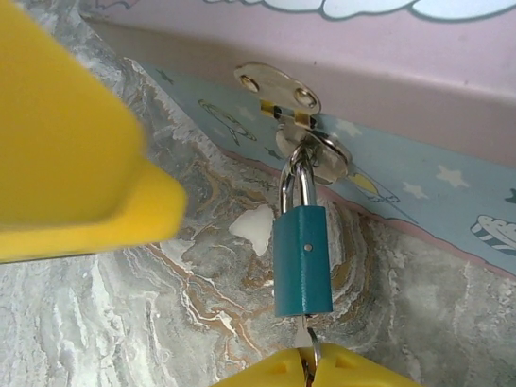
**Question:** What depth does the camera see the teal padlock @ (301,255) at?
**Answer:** ~8.2 centimeters.

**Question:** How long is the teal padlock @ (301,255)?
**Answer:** ~4.0 centimeters.

